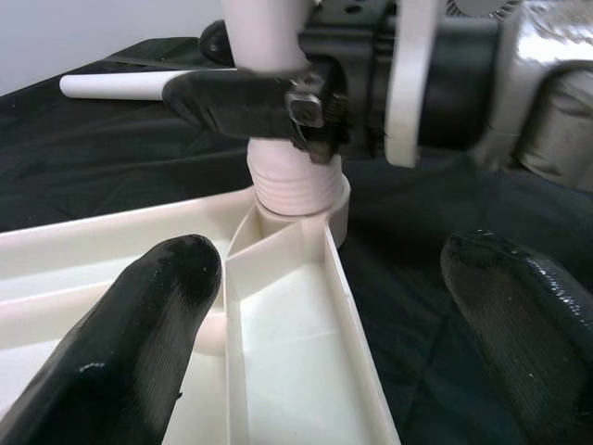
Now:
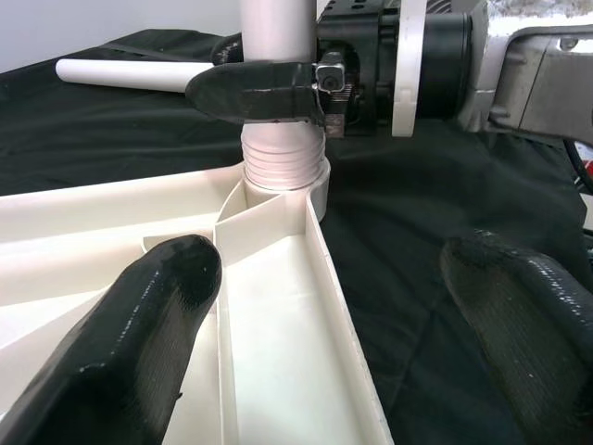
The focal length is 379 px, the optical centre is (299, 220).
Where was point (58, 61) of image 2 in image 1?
[63, 77]
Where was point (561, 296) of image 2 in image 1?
on the gripper
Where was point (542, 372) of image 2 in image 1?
on the gripper
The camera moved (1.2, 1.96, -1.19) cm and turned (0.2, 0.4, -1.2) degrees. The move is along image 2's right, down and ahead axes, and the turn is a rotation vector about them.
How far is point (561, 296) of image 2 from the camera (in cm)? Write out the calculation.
Same point in image 1: it moves with the camera, so can't triangulate
Depth ≈ 6.5 cm
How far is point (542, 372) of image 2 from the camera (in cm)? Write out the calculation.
Same point in image 1: it moves with the camera, so can't triangulate
Depth ≈ 6.5 cm
